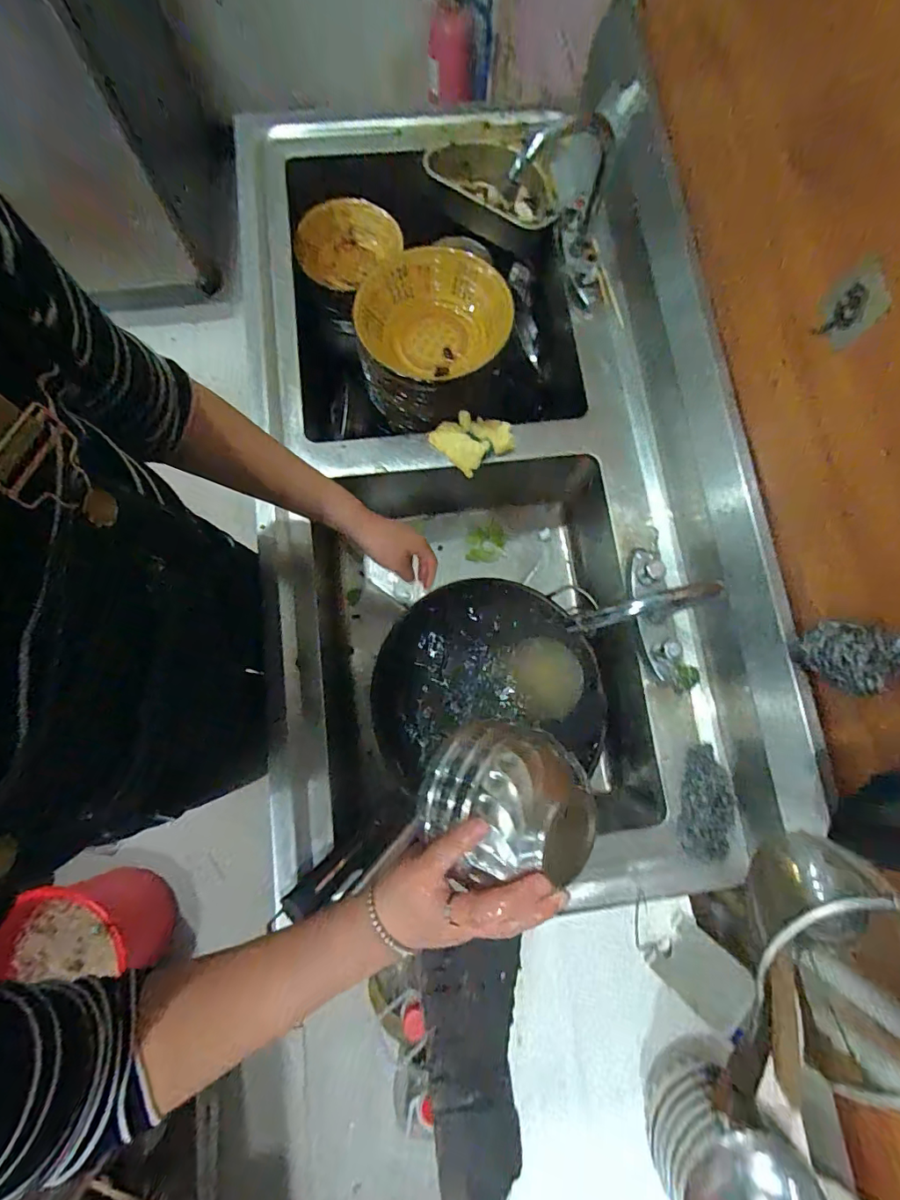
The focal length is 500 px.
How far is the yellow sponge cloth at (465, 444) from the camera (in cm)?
68.5
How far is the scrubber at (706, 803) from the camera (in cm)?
58.9
